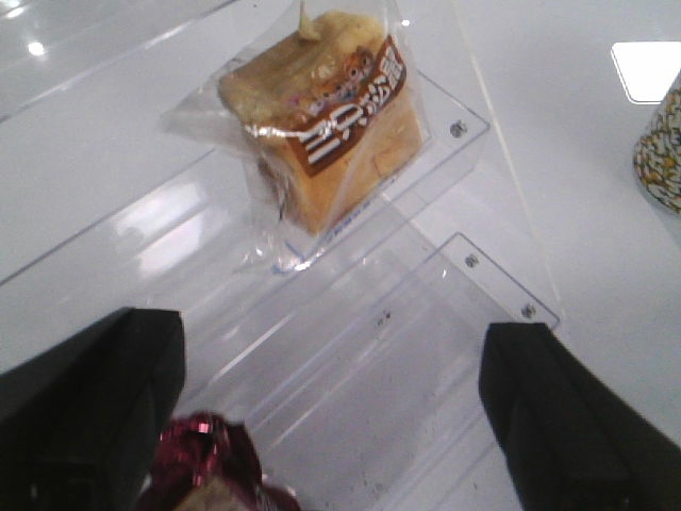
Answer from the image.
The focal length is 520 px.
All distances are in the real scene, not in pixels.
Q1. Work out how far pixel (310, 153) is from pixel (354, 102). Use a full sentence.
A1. Measured point to point, pixel (310, 153) and pixel (354, 102) are 0.026 m apart.

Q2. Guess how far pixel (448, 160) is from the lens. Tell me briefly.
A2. The distance from the camera to pixel (448, 160) is 0.401 m.

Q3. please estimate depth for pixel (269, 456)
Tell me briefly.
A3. The camera depth at pixel (269, 456) is 0.290 m.

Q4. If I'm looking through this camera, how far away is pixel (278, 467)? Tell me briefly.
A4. From the lens, pixel (278, 467) is about 0.287 m away.

